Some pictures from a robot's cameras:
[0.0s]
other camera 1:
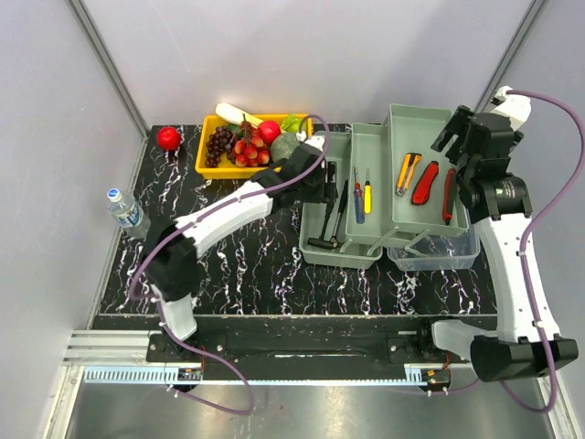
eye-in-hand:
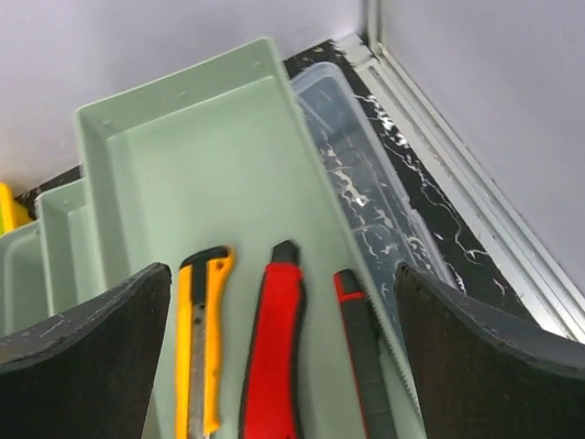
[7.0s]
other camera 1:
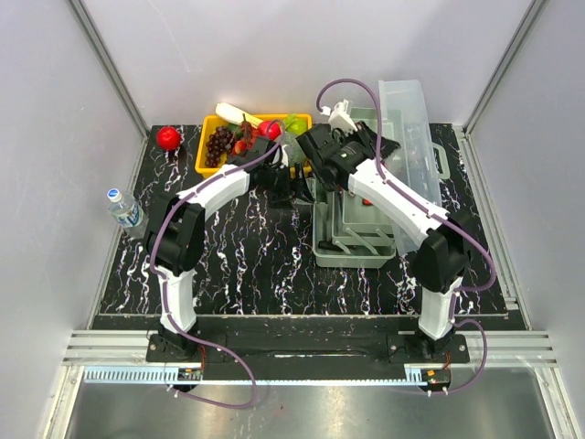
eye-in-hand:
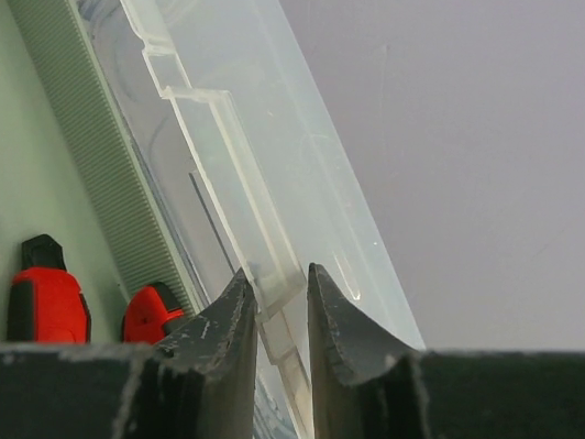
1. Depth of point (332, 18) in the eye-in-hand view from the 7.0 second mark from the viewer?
Measured from the camera, point (332, 18) in the eye-in-hand view from the 7.0 second mark is 0.519 m away.
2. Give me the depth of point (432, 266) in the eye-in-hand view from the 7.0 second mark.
Looking through the camera, point (432, 266) in the eye-in-hand view from the 7.0 second mark is about 0.543 m away.
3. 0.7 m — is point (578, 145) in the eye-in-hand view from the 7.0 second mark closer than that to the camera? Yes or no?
Yes
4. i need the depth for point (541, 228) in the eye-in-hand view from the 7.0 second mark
The distance between the lens and point (541, 228) in the eye-in-hand view from the 7.0 second mark is 0.489 m.
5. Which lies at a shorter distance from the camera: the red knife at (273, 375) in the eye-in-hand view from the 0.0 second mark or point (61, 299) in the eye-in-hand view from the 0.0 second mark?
Of the red knife at (273, 375) in the eye-in-hand view from the 0.0 second mark and point (61, 299) in the eye-in-hand view from the 0.0 second mark, the one in front from the camera's view is the red knife at (273, 375) in the eye-in-hand view from the 0.0 second mark.
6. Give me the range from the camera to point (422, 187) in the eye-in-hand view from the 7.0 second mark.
Point (422, 187) in the eye-in-hand view from the 7.0 second mark lies at roughly 0.527 m from the camera.
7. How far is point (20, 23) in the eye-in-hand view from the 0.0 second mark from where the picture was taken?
In camera coordinates, point (20, 23) in the eye-in-hand view from the 0.0 second mark has a depth of 0.451 m.
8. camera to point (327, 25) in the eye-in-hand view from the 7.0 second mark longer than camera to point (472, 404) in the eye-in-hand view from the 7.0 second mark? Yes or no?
Yes
